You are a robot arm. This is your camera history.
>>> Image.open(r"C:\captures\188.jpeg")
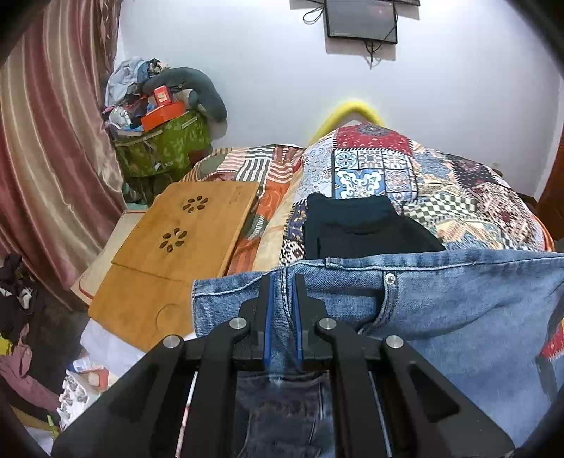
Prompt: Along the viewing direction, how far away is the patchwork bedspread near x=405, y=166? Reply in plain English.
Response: About 48.5 centimetres.

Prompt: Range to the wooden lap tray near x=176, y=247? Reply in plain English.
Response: The camera is 46.3 centimetres from the wooden lap tray near x=176, y=247.

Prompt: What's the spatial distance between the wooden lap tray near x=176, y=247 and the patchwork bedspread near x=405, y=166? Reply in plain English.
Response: Approximately 60.6 centimetres.

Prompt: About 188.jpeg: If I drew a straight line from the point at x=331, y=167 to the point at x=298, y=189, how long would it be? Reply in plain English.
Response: Close to 10.6 centimetres.

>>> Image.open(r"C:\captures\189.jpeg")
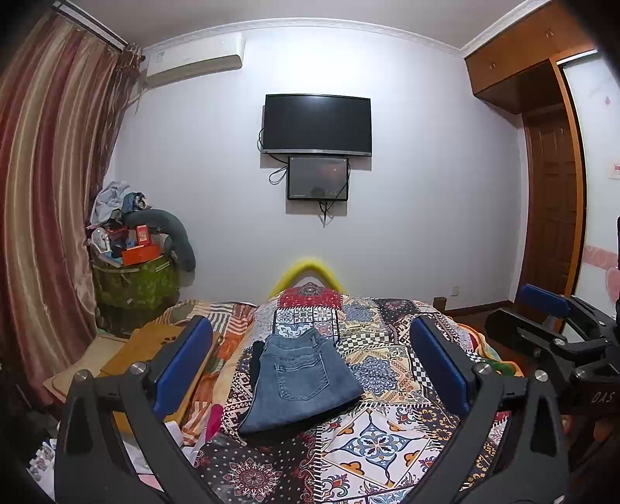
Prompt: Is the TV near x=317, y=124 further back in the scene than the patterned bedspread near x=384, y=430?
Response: Yes

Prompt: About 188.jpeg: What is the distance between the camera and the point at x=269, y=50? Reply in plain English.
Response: About 98.3 centimetres.

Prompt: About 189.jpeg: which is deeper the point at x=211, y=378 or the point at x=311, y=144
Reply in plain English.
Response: That would be the point at x=311, y=144.

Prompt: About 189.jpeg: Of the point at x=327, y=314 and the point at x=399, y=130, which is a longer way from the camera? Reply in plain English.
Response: My answer is the point at x=399, y=130.

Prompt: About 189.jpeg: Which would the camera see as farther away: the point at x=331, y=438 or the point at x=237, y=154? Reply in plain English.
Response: The point at x=237, y=154, I'd say.

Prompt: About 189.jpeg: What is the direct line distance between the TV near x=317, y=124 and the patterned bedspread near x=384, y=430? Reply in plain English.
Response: I'd say 162.6 centimetres.

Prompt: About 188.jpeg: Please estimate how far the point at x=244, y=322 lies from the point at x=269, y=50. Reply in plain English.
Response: Just about 143.1 centimetres.

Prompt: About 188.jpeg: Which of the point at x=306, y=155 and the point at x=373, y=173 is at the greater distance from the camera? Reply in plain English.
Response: I'd go with the point at x=306, y=155.

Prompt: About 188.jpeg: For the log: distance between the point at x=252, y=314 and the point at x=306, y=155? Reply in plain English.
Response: Just about 62.0 centimetres.

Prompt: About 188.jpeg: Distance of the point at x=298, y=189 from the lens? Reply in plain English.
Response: Around 56.6 centimetres.

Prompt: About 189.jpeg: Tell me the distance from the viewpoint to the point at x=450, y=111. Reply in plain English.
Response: Estimated at 150.2 centimetres.

